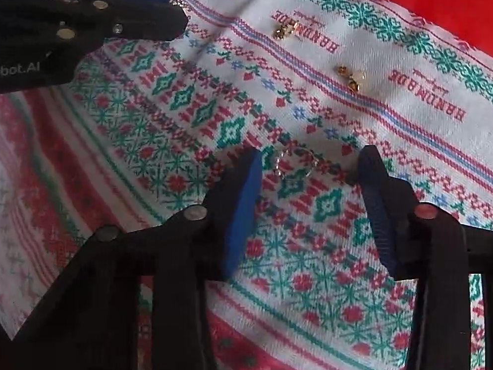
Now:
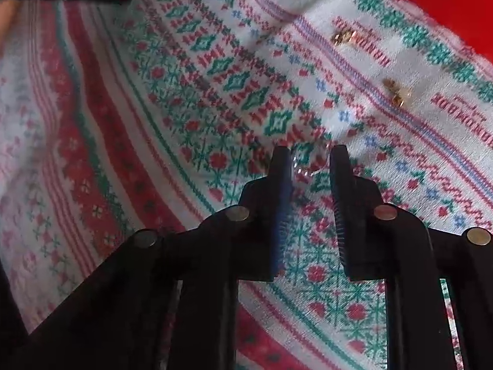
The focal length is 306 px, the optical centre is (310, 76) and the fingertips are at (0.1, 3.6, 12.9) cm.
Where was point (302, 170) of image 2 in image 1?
[266, 177]
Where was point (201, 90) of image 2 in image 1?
[149, 113]
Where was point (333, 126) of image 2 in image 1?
[289, 125]
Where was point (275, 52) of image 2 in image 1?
[217, 60]
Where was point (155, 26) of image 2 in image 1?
[93, 54]
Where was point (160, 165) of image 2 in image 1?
[120, 197]
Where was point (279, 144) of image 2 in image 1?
[236, 154]
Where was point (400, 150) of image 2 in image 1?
[364, 139]
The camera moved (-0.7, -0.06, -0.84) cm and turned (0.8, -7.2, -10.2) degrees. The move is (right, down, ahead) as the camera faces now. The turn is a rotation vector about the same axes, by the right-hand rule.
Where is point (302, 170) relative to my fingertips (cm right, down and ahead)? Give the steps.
Match in image 1: (266, 177)
Lens distortion: too large to triangulate
Depth ≈ 12.8 cm
Right of the camera ≈ -0.3 cm
Down from the camera ≈ 4.1 cm
From the fingertips = (right, down, depth) - fingertips = (-0.3, 4.1, 12.8) - (0.1, 3.6, 12.9) = (-0.4, 0.5, -0.1) cm
Is that point where the fingertips would close? yes
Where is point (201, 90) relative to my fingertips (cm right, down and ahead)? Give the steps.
Match in image 1: (149, 113)
Lens distortion: too large to triangulate
Depth ≈ 14.7 cm
Right of the camera ≈ -5.5 cm
Down from the camera ≈ 0.7 cm
From the fingertips = (right, down, depth) - fingertips = (-5.5, 0.7, 14.7) - (0.1, 3.6, 12.9) = (-5.6, -2.9, 1.8) cm
Is that point where the fingertips would close? no
